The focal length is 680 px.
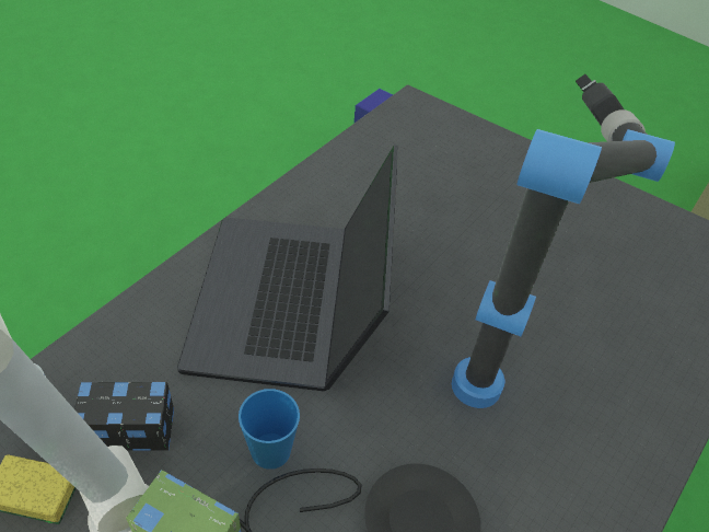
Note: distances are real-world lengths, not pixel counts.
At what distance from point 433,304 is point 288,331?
0.26 m

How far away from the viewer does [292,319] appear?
111.9 cm

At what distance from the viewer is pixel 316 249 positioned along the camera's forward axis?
123.3cm

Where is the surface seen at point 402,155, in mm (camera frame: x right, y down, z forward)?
(100, -234, 1452)

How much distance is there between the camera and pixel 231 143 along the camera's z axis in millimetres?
2889

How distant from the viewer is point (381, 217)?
1.05 m

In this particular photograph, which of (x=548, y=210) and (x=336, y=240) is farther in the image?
(x=336, y=240)

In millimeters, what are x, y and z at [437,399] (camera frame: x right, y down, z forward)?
(126, 205, 1051)

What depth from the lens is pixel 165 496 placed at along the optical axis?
2.455ft

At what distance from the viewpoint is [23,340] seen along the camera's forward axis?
2.13 m

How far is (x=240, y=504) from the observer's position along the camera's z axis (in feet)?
3.00

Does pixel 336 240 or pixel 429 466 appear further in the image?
pixel 336 240

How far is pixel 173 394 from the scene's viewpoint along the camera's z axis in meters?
1.02

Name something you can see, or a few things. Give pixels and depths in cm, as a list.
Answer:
- box [128,413]: 90.8 cm
- sponge [28,490]: 86.9 cm
- laptop [294,295]: 115.5 cm

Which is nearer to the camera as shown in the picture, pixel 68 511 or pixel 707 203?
pixel 68 511

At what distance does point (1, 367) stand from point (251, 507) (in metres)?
0.49

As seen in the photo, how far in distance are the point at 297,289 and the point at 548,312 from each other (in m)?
0.43

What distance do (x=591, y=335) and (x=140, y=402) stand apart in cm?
73.4
